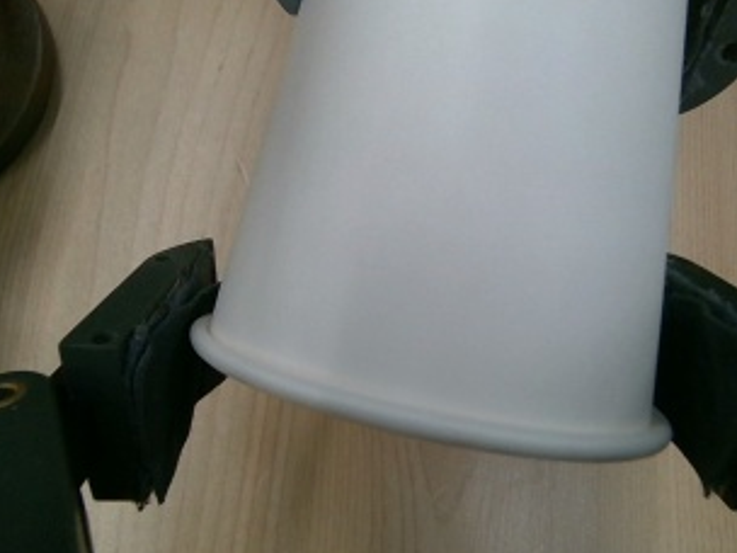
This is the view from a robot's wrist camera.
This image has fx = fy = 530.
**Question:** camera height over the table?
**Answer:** Around 17.0 cm

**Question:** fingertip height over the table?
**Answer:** Around 6.3 cm

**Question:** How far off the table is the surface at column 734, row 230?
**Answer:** Around 0.0 cm

